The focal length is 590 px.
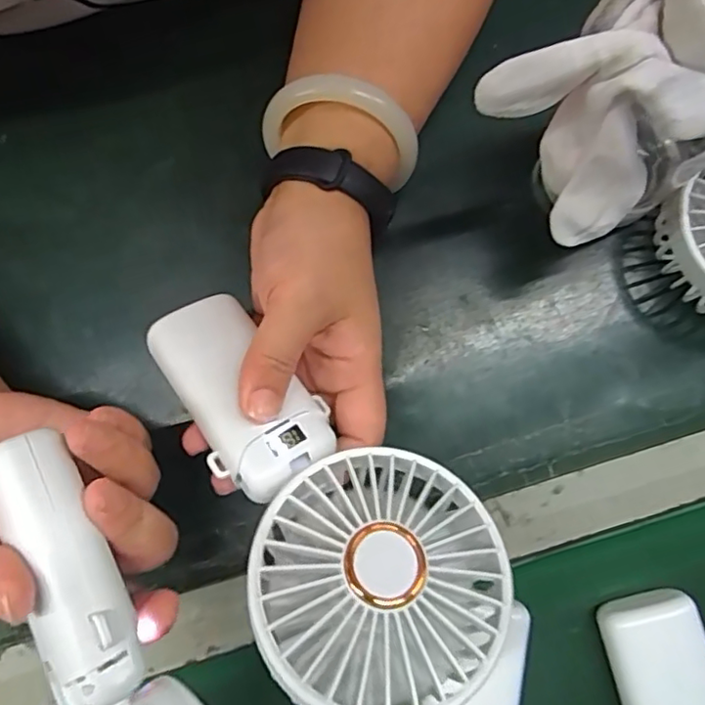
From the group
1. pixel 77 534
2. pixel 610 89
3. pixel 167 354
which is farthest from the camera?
pixel 167 354

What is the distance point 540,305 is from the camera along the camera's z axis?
309mm

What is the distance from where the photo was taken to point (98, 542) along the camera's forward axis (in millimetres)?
216

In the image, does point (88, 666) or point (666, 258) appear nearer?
point (88, 666)

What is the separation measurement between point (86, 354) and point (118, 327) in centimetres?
2.2

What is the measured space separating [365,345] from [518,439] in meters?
0.11

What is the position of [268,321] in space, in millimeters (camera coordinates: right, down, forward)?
(-33, -13, 234)

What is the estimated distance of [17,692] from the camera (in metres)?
0.31

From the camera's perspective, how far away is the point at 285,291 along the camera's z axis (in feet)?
0.76

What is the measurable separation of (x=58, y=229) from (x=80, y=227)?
0.49 inches

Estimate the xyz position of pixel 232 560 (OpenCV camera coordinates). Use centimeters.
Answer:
(-5.8, 10.0, 30.1)

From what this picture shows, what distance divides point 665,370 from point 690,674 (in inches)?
5.44

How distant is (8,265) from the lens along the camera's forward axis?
0.33 meters

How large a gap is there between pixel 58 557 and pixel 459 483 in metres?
0.14

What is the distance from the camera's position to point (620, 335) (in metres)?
0.31

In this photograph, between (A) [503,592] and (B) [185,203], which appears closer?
(A) [503,592]

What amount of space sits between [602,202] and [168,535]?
217 mm

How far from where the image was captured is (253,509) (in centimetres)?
30.4

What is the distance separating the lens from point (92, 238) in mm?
325

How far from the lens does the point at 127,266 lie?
0.32 metres

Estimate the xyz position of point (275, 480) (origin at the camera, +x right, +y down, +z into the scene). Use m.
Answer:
(-0.029, 0.048, 0.232)

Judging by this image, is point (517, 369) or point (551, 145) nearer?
point (551, 145)

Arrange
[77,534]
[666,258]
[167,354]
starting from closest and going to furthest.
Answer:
[77,534], [167,354], [666,258]
